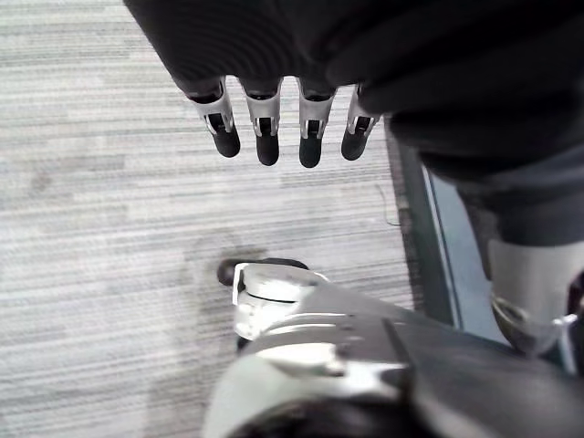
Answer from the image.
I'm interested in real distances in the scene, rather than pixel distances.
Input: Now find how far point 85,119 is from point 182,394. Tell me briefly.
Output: roughly 55.7cm
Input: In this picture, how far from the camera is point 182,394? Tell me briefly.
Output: Around 51.6cm.
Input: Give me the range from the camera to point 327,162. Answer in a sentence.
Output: Its depth is about 59.9cm.
